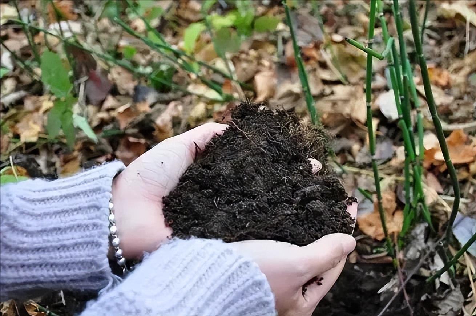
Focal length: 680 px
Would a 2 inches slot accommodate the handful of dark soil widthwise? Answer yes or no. No.
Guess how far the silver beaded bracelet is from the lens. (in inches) Approximately 17.6 inches.
